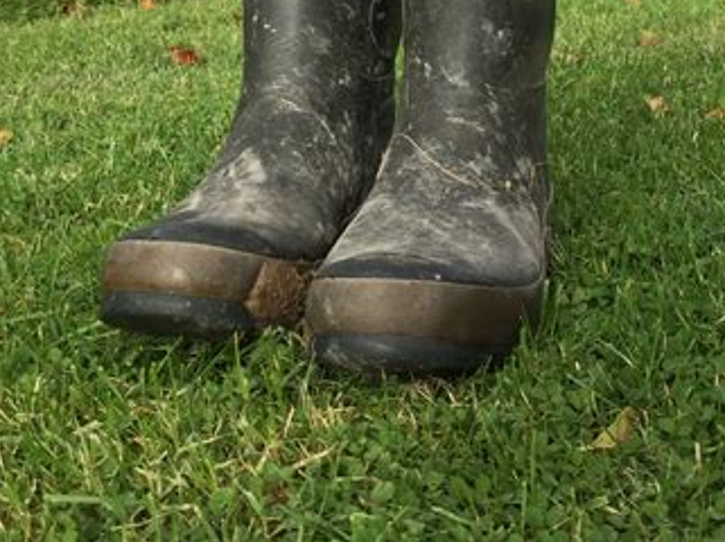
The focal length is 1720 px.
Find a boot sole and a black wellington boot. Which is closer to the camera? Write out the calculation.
Boot sole: at (416, 324), depth ≈ 84.0 cm
Black wellington boot: at (464, 62), depth ≈ 97.0 cm
Depths: 84.0 < 97.0
Closer: boot sole
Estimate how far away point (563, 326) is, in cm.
93.3
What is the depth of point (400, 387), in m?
0.865
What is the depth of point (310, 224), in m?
0.950
